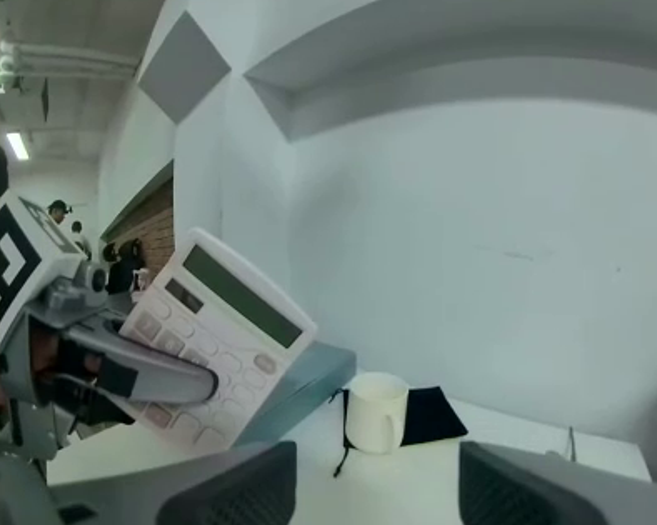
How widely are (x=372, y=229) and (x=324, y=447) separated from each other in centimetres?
44.3

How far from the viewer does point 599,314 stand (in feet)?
0.883

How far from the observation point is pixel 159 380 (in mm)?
140

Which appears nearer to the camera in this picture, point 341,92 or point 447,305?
point 447,305

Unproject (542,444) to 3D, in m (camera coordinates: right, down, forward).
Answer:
(0.331, 0.271, 0.236)

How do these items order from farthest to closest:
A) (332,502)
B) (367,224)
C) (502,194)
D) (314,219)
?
(314,219) > (367,224) > (502,194) > (332,502)

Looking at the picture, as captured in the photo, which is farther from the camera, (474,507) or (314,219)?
(314,219)

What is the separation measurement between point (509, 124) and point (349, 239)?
408 millimetres

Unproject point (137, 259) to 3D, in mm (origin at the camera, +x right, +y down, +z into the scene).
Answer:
(-1742, -97, 2101)

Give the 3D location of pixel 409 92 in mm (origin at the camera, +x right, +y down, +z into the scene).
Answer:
(158, -372, 491)

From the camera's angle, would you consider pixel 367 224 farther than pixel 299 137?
No

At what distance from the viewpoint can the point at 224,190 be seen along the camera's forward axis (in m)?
0.608

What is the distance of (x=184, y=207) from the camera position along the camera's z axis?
0.788 m

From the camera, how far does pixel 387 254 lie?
0.537 meters

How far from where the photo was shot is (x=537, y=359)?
33.3cm

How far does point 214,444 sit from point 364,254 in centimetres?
48.0

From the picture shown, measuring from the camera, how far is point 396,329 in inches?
20.74

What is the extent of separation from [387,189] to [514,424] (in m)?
0.525

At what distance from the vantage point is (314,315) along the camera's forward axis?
27.26 inches

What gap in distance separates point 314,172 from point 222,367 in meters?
0.593

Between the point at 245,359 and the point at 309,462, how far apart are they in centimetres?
22.8

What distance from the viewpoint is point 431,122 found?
18.29 inches

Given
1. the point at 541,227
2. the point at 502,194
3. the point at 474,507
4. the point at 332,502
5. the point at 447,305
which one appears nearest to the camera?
the point at 474,507
